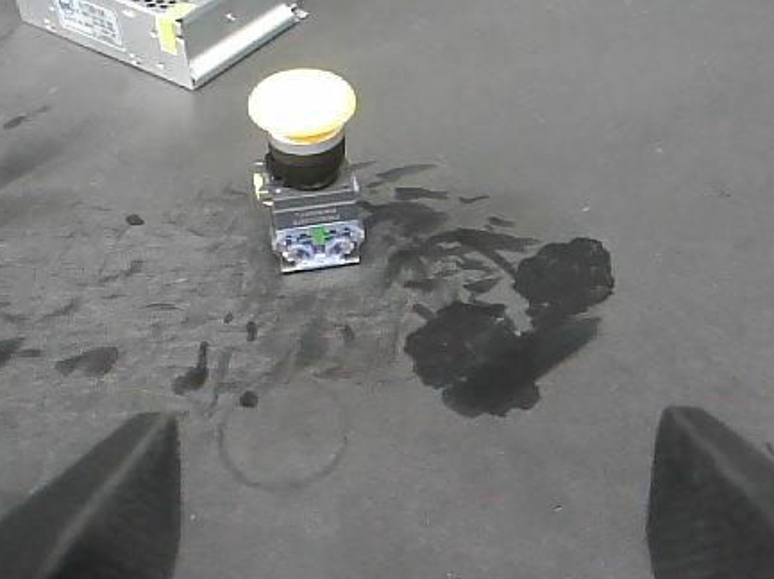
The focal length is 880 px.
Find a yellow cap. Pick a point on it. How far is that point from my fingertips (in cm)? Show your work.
Where the fingertips would meet: at (417, 474), depth ≈ 12.0 cm
Yellow cap: at (301, 104), depth ≈ 31.8 cm
Forward = object depth - fingertip depth = 31.8 - 12.0 = 19.8 cm
Right of the fingertips ≈ -4.2 cm
Down from the fingertips ≈ -8.4 cm
Straight-line distance = sqrt(forward^2 + right^2 + down^2) = sqrt(19.8^2 + (-4.2)^2 + (-8.4)^2) = 21.9 cm
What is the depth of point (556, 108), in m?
0.451
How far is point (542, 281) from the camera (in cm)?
35.9
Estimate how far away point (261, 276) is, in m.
0.359
